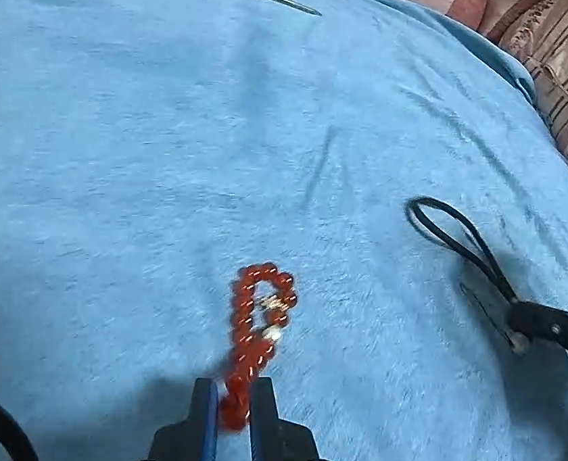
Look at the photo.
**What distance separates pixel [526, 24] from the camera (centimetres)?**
59.8

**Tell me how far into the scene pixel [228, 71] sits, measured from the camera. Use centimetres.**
25.7

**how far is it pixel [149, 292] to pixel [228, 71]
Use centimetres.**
16.7

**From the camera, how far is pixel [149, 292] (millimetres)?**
152

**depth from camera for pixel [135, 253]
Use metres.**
0.159

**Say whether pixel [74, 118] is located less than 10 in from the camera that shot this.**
yes

